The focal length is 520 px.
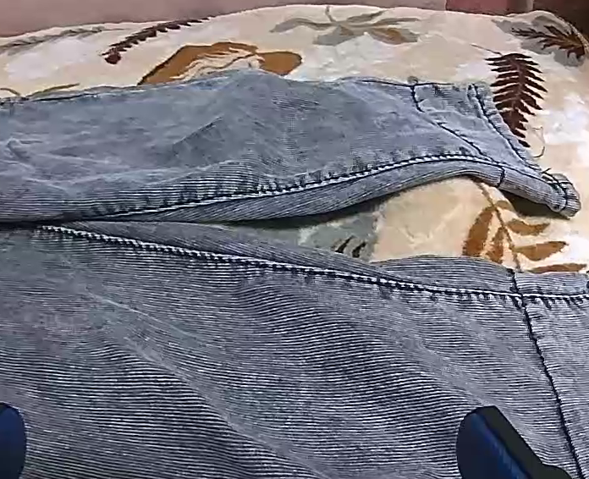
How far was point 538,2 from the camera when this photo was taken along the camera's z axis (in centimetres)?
61.0

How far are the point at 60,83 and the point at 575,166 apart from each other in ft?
1.415

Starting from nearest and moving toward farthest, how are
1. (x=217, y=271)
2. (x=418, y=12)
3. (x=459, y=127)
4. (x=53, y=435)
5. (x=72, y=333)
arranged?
1. (x=53, y=435)
2. (x=72, y=333)
3. (x=217, y=271)
4. (x=459, y=127)
5. (x=418, y=12)

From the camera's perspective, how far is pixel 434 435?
0.179 meters

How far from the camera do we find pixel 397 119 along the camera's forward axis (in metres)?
0.293

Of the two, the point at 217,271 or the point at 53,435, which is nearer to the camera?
the point at 53,435

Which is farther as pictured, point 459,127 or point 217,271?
point 459,127

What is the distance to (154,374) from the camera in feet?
0.627

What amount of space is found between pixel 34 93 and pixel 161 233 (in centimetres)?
25.8

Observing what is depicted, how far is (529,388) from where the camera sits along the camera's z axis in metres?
0.191

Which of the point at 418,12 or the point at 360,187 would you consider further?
the point at 418,12

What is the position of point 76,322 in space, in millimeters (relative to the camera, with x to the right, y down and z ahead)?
(-94, 36, 211)

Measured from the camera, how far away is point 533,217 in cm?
28.3

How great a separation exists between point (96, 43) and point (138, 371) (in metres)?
0.431

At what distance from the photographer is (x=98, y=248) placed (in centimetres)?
24.9

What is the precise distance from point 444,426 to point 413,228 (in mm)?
107

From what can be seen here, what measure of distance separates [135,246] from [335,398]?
125 mm

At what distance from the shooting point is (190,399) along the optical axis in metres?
0.185

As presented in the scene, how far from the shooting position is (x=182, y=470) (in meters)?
0.165

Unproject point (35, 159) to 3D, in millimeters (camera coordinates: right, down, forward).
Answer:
(-155, -49, 284)

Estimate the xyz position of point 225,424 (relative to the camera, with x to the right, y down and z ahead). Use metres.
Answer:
(-0.024, 0.067, 0.179)

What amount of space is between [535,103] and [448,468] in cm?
34.9

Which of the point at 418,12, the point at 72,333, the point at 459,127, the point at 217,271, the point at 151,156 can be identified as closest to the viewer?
the point at 72,333
